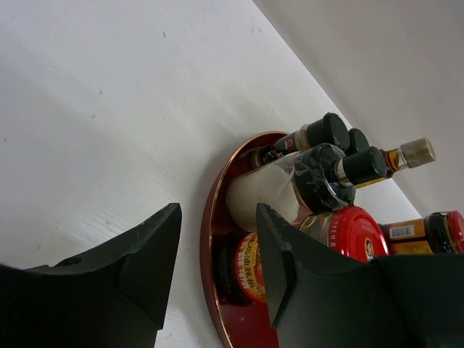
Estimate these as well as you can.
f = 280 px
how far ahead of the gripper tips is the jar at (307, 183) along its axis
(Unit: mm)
54
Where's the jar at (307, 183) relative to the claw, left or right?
right
